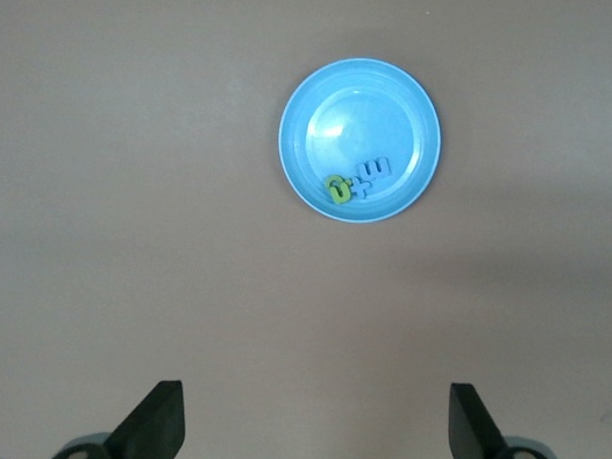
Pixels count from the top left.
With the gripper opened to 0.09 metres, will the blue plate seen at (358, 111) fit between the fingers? no
